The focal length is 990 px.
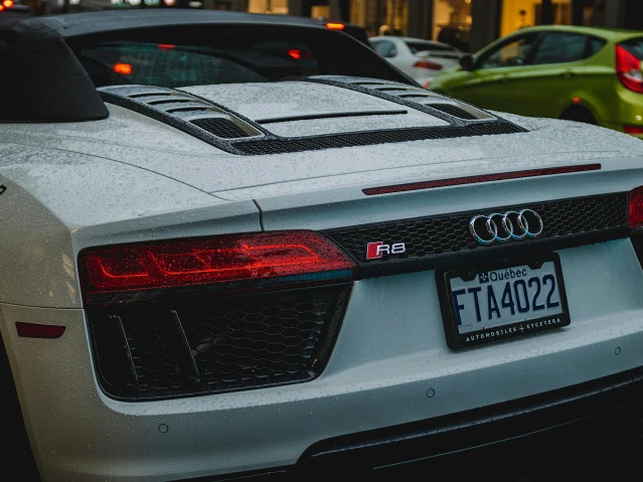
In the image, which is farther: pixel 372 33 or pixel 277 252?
pixel 372 33

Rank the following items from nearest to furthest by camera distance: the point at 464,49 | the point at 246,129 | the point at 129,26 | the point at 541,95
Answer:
the point at 246,129
the point at 129,26
the point at 541,95
the point at 464,49

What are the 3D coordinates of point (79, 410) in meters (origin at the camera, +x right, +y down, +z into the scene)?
(-0.51, 0.36, 2.12)

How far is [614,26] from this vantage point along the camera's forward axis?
71.3ft

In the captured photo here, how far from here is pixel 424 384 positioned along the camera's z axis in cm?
224

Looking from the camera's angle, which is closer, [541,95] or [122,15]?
[122,15]

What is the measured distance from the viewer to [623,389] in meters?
2.51

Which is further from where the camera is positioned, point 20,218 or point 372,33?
point 372,33

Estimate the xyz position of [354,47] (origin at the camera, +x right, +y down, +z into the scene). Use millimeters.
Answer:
(145, -840, 4302)

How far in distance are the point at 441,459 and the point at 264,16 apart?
2.38 m

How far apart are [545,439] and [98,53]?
2172 mm

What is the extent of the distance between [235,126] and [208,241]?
65cm

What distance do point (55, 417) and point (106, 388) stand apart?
0.15 meters

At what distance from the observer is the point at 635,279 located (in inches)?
103

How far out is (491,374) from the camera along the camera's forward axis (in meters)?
2.32

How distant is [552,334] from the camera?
2.46 m

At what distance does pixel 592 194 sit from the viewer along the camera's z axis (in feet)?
8.32

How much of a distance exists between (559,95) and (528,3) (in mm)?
15297

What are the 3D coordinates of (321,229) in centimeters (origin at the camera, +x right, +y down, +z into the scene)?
(0, -2, 220)

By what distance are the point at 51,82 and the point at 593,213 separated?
171 cm

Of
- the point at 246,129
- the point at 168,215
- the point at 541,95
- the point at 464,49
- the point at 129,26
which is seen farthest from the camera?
the point at 464,49

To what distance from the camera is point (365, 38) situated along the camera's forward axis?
4640 millimetres

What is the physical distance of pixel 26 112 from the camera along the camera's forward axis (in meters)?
3.15
